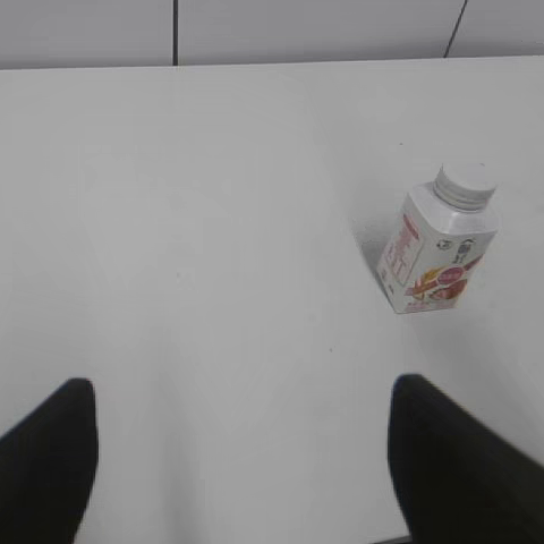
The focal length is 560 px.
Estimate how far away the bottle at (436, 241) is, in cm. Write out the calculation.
True size ≈ 6.4 cm
Edges: (399, 222), (478, 262)
Apparent size = √((478 − 399)² + (262 − 222)²) = 89 px
Distance from the camera = focal length × true size / apparent size = 560 × 6.4 / 89 = 40.3 cm
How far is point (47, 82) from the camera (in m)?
0.67
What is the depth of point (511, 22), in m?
0.78
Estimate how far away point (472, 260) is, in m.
0.42
